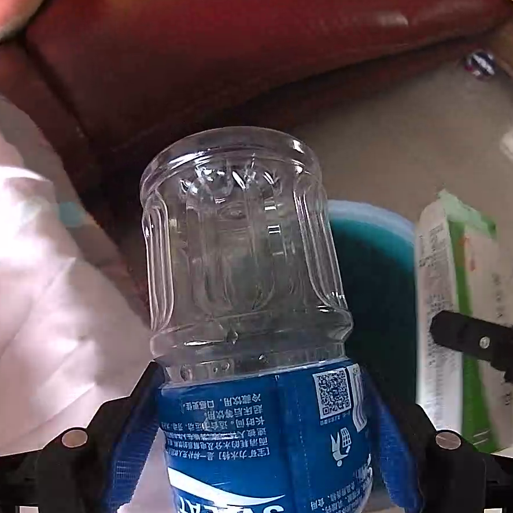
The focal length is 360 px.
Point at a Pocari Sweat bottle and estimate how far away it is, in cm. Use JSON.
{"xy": [261, 397], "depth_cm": 8.1}
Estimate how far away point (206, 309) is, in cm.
9.5
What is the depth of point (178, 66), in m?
0.393
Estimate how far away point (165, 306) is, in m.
0.101
